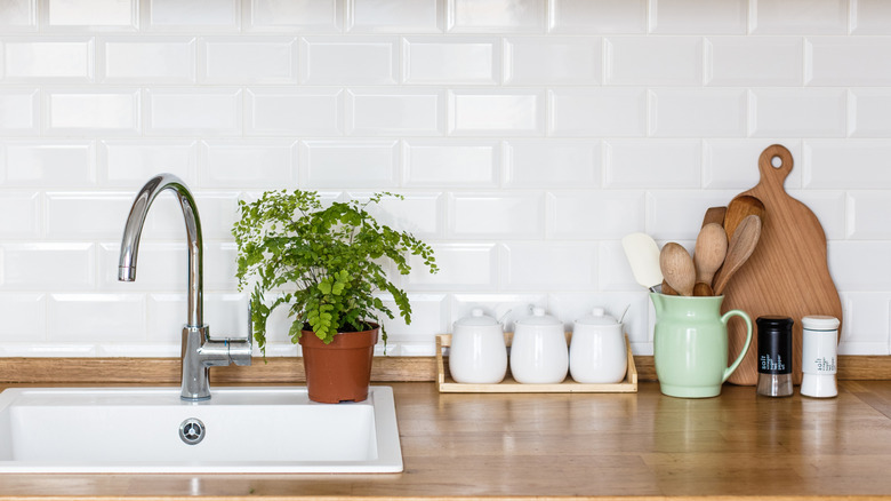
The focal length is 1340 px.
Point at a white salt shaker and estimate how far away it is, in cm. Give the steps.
Pixel: (819, 356)
Edge pixels: (818, 397), (820, 315)
Size in the image = √((820 - 818)² + (397 - 315)²) = 82 px
Real size ≈ 13.8 cm
Distance = focal length × real size / size in the image = 1340 × 13.8 / 82 = 225.5 cm
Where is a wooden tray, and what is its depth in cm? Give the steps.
Pixel: (530, 388)
Edge pixels: (436, 372), (635, 383)
Size in the image = √((635 - 436)² + (383 - 372)²) = 199 px
Real size ≈ 34.1 cm
Distance = focal length × real size / size in the image = 1340 × 34.1 / 199 = 229.6 cm
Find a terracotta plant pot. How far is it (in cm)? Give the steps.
Pixel: (338, 365)
Edge pixels: (310, 392), (379, 328)
Size in the image = √((379 - 310)² + (392 - 328)²) = 94 px
Real size ≈ 15.4 cm
Distance = focal length × real size / size in the image = 1340 × 15.4 / 94 = 219.5 cm
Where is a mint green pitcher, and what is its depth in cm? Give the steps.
Pixel: (693, 344)
Edge pixels: (690, 297), (697, 397)
Size in the image = √((697 - 690)² + (397 - 297)²) = 100 px
Real size ≈ 16.7 cm
Distance = focal length × real size / size in the image = 1340 × 16.7 / 100 = 223.8 cm
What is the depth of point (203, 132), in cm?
233.1
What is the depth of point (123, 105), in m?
2.325
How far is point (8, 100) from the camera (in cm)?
232.2
